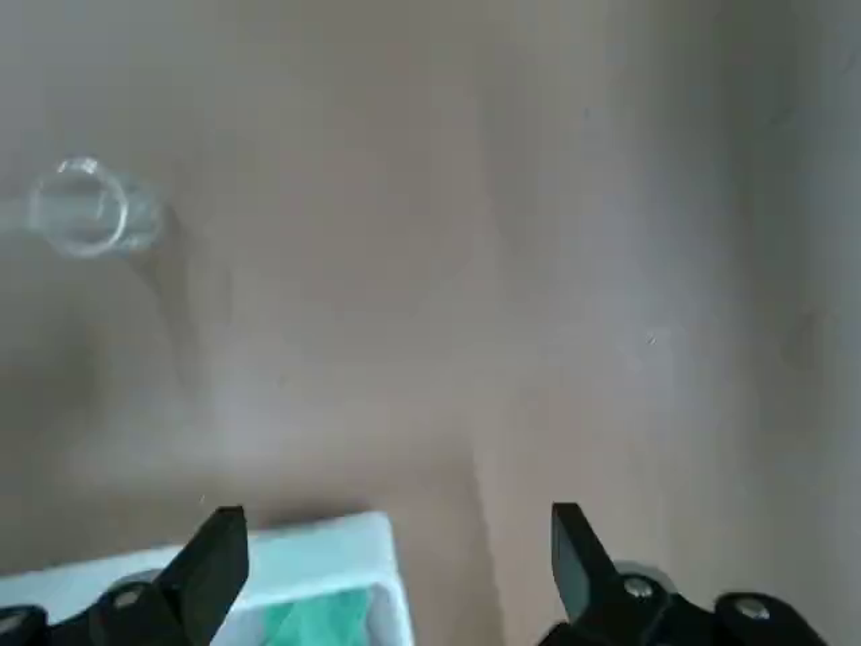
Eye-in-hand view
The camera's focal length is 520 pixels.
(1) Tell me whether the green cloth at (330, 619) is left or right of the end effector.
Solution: Left
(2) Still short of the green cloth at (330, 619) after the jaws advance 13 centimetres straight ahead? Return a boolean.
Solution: True
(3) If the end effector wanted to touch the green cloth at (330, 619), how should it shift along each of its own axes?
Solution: 6.2 centimetres to the left / 17.0 centimetres down / 18.2 centimetres forward
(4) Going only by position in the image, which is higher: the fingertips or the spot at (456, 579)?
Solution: The fingertips
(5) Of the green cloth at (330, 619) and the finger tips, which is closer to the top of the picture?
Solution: The finger tips
